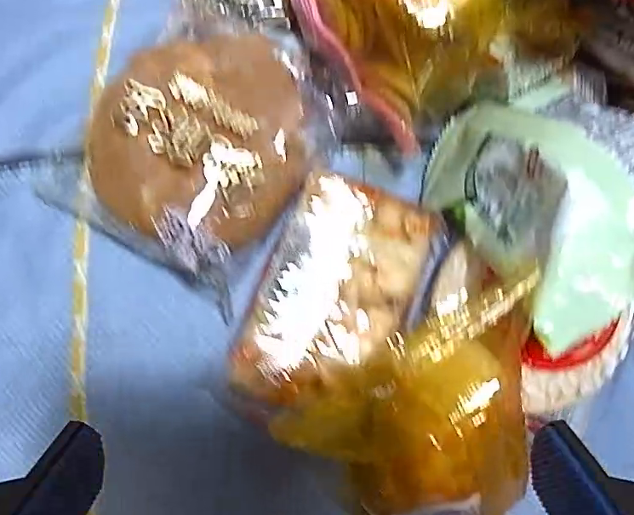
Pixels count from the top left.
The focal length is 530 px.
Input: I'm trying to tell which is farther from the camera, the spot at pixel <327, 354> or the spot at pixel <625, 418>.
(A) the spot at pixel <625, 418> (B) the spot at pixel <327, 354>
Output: (A)
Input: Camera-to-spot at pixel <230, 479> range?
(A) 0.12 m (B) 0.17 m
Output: (B)
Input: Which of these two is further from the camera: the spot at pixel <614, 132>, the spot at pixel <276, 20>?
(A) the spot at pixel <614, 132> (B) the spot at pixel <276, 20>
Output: (B)
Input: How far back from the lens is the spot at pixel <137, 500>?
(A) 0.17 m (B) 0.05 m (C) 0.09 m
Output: (A)
